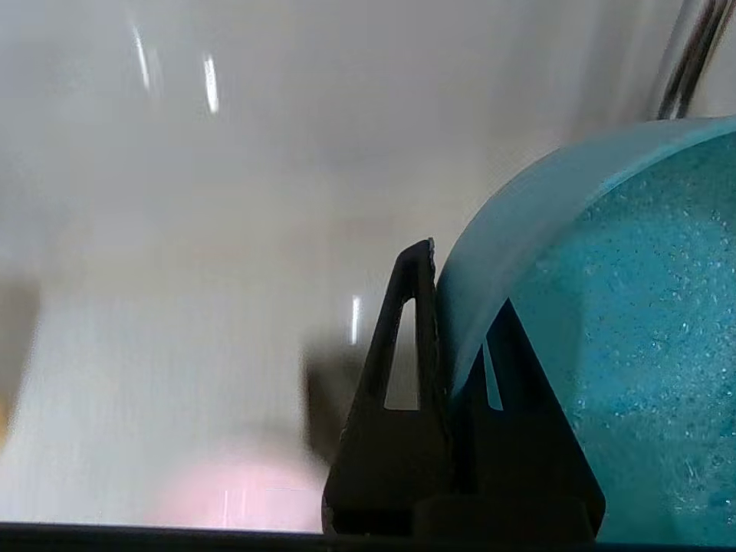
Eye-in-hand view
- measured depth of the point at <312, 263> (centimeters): 43
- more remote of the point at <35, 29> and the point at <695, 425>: point at <35, 29>
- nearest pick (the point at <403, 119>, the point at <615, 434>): point at <615, 434>
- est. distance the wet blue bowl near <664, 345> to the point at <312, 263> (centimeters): 31
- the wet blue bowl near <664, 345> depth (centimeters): 16
